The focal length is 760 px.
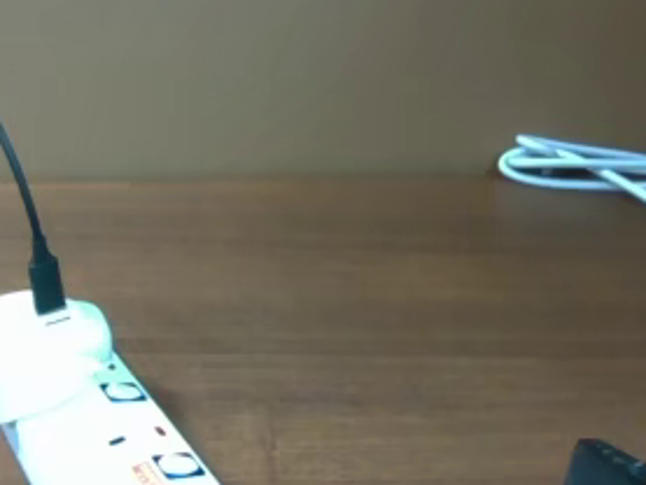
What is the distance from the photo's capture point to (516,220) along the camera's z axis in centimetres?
61.0

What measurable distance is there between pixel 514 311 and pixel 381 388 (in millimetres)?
124

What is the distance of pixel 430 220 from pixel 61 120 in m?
0.304

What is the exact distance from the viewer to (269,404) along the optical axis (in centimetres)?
39.3

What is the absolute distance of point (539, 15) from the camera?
2.083ft

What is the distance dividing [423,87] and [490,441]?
341 mm

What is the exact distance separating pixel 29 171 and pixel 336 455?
1.256 feet

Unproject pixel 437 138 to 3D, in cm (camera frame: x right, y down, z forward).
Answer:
(9.5, -9.0, 67.0)

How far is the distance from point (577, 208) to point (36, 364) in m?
0.463

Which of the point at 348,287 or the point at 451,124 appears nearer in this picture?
the point at 348,287

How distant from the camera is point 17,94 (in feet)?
1.882

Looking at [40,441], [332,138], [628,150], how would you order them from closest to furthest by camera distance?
[40,441] → [332,138] → [628,150]

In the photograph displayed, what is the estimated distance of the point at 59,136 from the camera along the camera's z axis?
599 millimetres

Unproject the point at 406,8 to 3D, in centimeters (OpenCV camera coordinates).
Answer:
(6.5, -18.6, 60.9)

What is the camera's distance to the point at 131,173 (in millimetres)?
627

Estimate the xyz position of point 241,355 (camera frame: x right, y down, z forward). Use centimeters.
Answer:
(-4.7, 6.3, 42.8)

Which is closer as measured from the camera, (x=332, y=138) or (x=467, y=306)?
(x=467, y=306)

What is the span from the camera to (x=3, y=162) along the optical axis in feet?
1.960

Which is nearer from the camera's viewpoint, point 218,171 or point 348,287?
point 348,287

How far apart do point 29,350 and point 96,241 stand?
0.214 metres

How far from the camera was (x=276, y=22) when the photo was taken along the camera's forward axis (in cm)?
59.1

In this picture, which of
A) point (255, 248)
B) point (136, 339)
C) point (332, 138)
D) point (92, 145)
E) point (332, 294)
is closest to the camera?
point (136, 339)

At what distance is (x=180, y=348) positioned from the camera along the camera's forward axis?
42.7 centimetres
